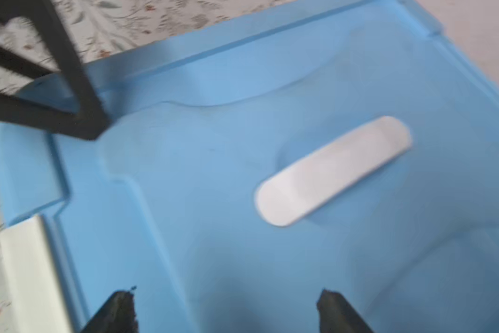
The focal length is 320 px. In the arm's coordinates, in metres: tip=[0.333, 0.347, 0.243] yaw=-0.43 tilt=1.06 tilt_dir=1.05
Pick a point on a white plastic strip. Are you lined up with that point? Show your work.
White plastic strip: at (297, 191)
Where the gripper would land if lowered straight down: (205, 323)
Gap right in the picture ≈ 0.048 m
Gap up in the picture ≈ 0.057 m
Picture right, in the arm's axes = (cos(yaw), sin(yaw)) = (cos(-0.43), sin(-0.43)) = (0.909, -0.417)
Picture up, in the arm's axes = (-sin(yaw), cos(yaw)) = (0.417, 0.909)
Move = gap right × picture right + gap up × picture up = 0.048 × (0.909, -0.417) + 0.057 × (0.417, 0.909) = (0.067, 0.032) m
New position = tip + move = (0.333, 0.347) + (0.067, 0.032) = (0.400, 0.379) m
Distance to move = √(0.067² + 0.032²) = 0.074 m
Lined up (within 0.02 m)? 0.074 ≥ 0.02, so no
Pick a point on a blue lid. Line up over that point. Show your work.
Blue lid: at (466, 246)
Where the gripper would land if lowered straight down: (205, 323)
Gap right in the picture ≈ 0.139 m
Gap up in the picture ≈ 0.033 m
Picture right, in the arm's axes = (cos(yaw), sin(yaw)) = (cos(-0.43), sin(-0.43)) = (0.909, -0.417)
Picture up, in the arm's axes = (-sin(yaw), cos(yaw)) = (0.417, 0.909)
Move = gap right × picture right + gap up × picture up = 0.139 × (0.909, -0.417) + 0.033 × (0.417, 0.909) = (0.140, -0.028) m
New position = tip + move = (0.333, 0.347) + (0.140, -0.028) = (0.473, 0.319) m
Distance to move = √(0.140² + (-0.028)²) = 0.143 m
Lined up already (within 0.02 m)? 0.143 ≥ 0.02, so no
